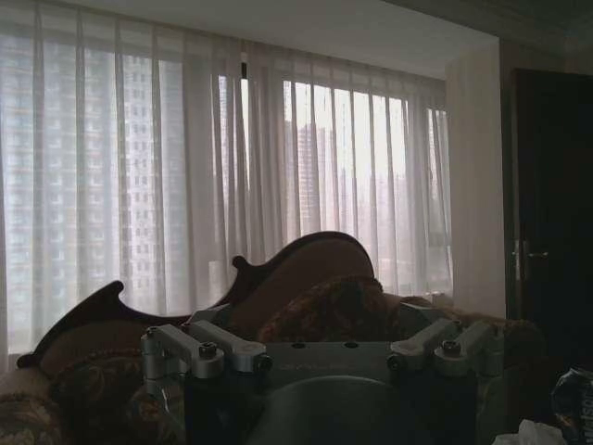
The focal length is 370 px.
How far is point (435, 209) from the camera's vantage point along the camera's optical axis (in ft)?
10.142

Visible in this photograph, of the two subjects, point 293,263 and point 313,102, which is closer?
point 293,263

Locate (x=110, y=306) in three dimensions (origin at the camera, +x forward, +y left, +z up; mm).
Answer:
(1493, 775, -334)

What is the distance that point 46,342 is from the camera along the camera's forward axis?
1.375 metres

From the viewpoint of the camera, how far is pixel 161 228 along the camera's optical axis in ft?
6.930

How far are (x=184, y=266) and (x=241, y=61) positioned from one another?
4.464ft

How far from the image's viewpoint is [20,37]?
182.8 cm

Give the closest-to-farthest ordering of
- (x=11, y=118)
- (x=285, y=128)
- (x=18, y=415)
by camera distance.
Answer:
(x=18, y=415) < (x=11, y=118) < (x=285, y=128)

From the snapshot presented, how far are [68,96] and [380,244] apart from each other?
222.2 cm

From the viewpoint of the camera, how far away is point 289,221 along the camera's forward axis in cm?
249.8

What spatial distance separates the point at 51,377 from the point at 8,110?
1.361m

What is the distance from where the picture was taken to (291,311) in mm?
1601

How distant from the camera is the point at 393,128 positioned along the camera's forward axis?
2904 millimetres

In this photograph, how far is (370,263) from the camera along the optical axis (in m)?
2.036

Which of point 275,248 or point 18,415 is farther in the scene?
point 275,248

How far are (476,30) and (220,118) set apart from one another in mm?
1566

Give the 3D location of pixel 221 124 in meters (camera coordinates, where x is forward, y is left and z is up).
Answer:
(2.289, 0.481, 0.635)

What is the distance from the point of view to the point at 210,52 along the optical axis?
88.90 inches

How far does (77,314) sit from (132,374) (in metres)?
0.370

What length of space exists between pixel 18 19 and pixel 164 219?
121.9 cm

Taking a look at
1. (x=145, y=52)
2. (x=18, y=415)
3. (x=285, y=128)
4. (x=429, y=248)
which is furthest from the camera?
(x=429, y=248)

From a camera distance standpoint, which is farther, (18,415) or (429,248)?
(429,248)

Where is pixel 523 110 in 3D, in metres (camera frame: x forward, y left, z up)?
(2.032, -1.268, 0.645)
